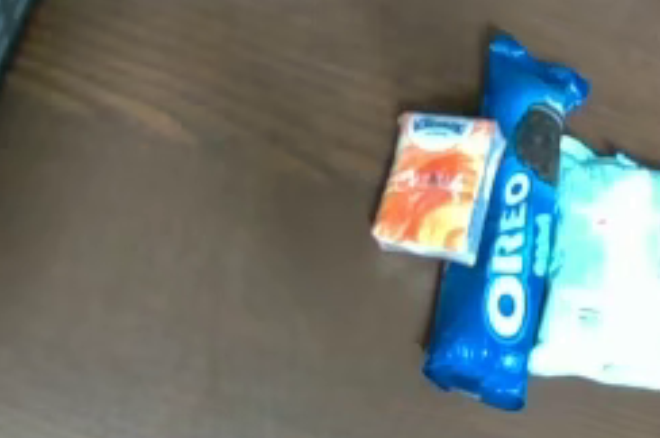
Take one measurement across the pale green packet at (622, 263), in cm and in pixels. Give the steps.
Physical span: about 11.5 cm
Edge pixels: (607, 383), (635, 163)
Span in the image = sqrt((635 - 607)^2 + (383 - 163)^2) = 222 px
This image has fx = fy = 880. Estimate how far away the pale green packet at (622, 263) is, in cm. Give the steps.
Depth = focal length * physical span / span in the image = 880 * 11.5 / 222 = 45.6 cm
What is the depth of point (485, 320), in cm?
43.5
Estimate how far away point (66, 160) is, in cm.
46.5
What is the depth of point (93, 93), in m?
0.48
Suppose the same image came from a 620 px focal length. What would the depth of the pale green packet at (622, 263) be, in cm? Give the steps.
Depth = focal length * physical span / span in the image = 620 * 11.5 / 222 = 32.1 cm
